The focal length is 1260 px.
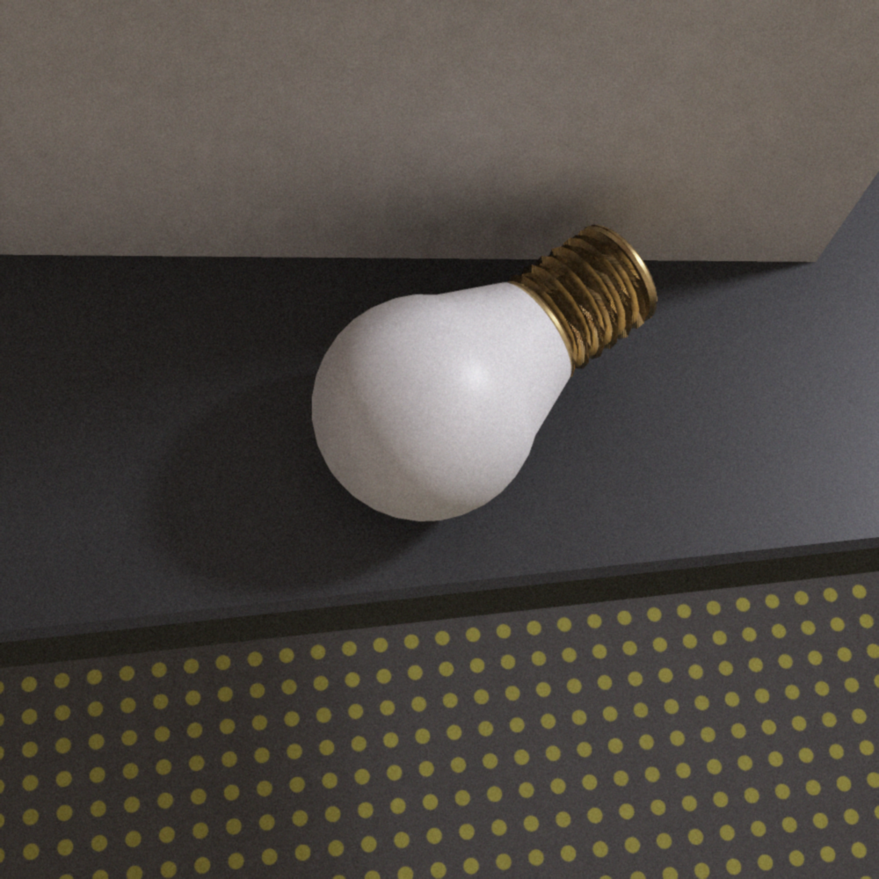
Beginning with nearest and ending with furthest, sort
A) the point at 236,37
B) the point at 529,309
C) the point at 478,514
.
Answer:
1. the point at 236,37
2. the point at 529,309
3. the point at 478,514

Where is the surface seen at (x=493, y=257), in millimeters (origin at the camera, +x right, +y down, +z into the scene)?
(13, -45, 310)

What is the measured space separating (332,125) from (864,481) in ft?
0.483

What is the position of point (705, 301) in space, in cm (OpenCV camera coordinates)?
(6.5, -3.4, 31.0)

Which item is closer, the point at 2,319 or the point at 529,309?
the point at 529,309

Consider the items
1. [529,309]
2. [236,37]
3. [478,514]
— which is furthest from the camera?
[478,514]

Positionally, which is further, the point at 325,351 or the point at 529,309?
the point at 325,351

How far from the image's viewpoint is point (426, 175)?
27.5 cm

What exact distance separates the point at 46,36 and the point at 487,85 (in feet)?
0.271

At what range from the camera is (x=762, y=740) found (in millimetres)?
1138

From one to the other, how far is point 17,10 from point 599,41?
10.5cm

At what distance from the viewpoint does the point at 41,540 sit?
27.9 cm

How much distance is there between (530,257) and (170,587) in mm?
117

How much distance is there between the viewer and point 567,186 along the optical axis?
28.0 cm

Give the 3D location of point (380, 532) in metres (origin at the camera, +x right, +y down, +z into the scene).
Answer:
(-0.013, 0.021, 0.284)

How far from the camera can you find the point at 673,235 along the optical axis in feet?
0.989

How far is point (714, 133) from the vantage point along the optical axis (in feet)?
0.860

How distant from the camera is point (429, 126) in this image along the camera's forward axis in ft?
0.845

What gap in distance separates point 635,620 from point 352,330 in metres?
0.953

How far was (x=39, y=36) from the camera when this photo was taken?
229mm

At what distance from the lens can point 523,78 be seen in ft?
0.799

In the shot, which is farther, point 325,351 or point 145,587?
point 325,351

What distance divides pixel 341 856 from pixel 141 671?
0.241m
